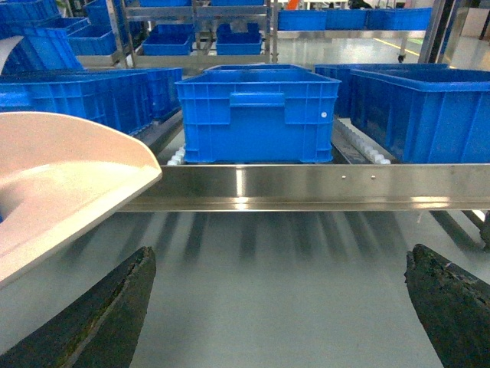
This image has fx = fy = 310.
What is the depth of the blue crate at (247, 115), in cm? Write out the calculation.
Physical size ≈ 28.8 cm
Opposite edges: (183, 115), (332, 115)
Size in the image = 332 - 183 = 149 px
Depth = focal length · physical size / size in the image = 310 · 28.8 / 149 = 59.9 cm
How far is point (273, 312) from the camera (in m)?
0.742
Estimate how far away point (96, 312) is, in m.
0.070
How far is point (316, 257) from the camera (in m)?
0.886
